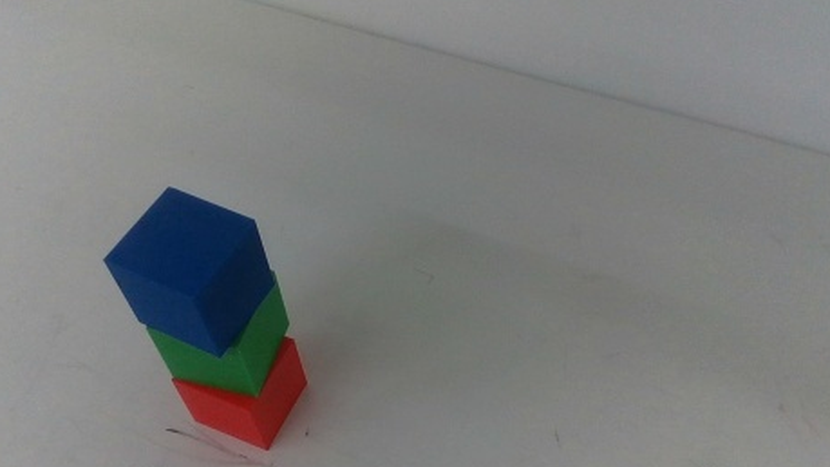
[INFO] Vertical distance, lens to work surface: 428mm
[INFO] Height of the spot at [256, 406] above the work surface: 45mm
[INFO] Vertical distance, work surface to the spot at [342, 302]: 0mm
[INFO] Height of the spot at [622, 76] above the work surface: 26mm
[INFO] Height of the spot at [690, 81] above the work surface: 35mm
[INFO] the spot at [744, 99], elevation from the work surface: 28mm
